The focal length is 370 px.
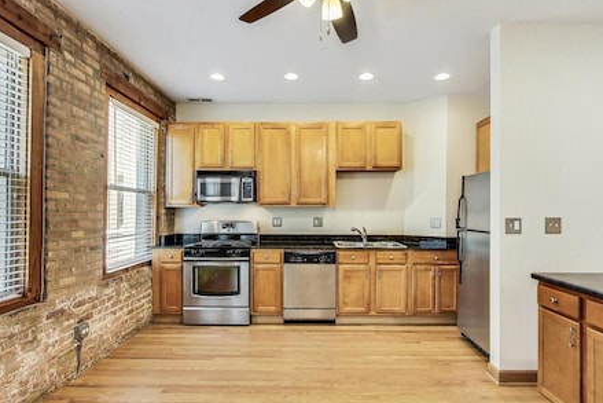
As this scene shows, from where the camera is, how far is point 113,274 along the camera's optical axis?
3.29 meters

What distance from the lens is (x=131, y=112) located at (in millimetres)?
3830

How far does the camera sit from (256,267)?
4.19m

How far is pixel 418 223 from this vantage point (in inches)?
180

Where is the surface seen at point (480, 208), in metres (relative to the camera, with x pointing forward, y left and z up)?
(3.20, -1.57, -0.07)

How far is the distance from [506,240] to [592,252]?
640mm

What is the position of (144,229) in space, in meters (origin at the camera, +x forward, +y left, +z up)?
(4.22, 1.80, -0.34)

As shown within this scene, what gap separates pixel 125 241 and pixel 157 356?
1238 mm

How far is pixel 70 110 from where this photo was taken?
9.16ft

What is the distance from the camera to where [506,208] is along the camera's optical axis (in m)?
2.69

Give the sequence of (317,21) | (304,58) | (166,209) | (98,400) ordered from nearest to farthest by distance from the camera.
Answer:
(98,400) → (317,21) → (304,58) → (166,209)

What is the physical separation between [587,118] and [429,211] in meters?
1.98

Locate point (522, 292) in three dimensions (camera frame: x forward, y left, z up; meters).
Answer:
(2.64, -1.65, -0.68)

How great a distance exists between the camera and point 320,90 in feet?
14.2

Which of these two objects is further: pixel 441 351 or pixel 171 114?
pixel 171 114

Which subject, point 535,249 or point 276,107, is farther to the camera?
point 276,107

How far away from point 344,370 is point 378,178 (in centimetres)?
267

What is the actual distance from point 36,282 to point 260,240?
8.86ft

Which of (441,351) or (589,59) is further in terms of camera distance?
(441,351)

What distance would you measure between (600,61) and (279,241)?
140 inches

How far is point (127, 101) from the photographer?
3.68 m

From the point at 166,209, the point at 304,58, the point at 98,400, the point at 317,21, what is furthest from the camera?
the point at 166,209

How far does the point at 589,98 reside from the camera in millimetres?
2729
